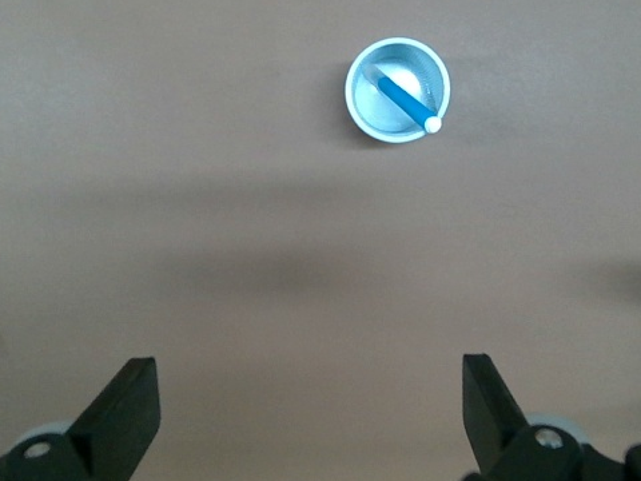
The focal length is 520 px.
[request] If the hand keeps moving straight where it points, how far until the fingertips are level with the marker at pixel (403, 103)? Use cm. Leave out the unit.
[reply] 30.6
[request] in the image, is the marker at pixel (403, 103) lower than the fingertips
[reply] no
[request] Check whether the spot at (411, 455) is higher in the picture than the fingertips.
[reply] no
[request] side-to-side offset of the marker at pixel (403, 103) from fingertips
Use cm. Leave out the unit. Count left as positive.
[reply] -6.6
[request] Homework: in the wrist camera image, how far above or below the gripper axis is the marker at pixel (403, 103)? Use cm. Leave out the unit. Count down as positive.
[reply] -9.1
